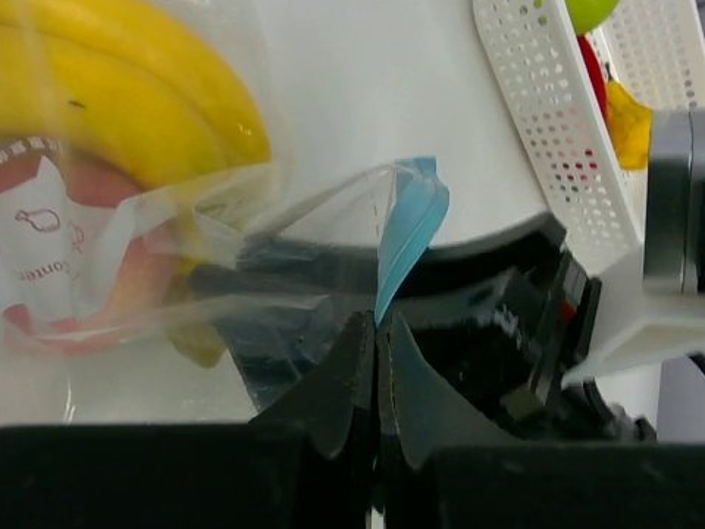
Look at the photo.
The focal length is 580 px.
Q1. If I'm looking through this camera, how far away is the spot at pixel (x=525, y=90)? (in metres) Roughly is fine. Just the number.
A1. 0.43

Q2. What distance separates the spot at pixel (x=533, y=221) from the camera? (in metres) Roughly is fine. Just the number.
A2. 0.19

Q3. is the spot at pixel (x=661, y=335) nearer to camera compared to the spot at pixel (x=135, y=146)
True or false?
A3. true

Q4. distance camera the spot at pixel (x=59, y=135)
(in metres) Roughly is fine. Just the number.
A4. 0.20

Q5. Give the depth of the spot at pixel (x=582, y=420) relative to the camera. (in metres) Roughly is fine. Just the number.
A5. 0.17

